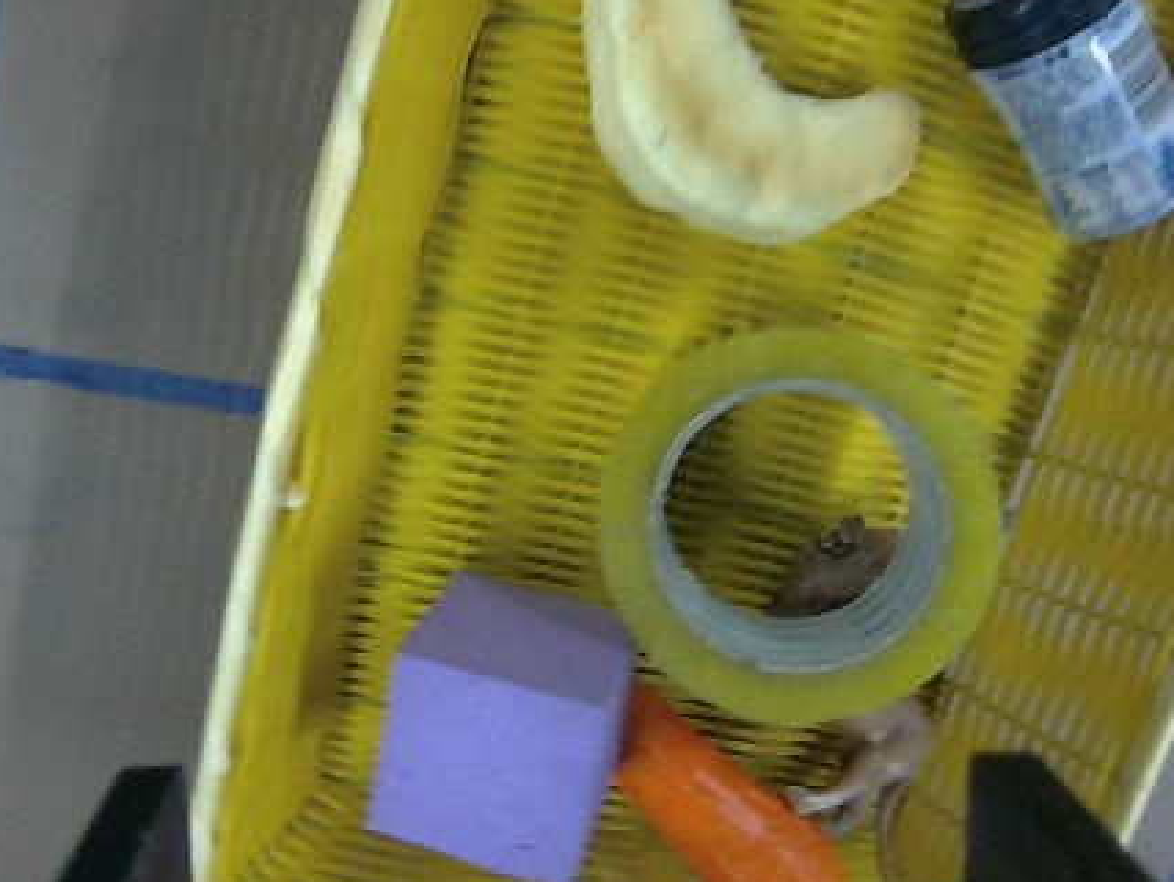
the tape width across (centimetres) = 10.8
the tape camera distance (centimetres) = 35.5
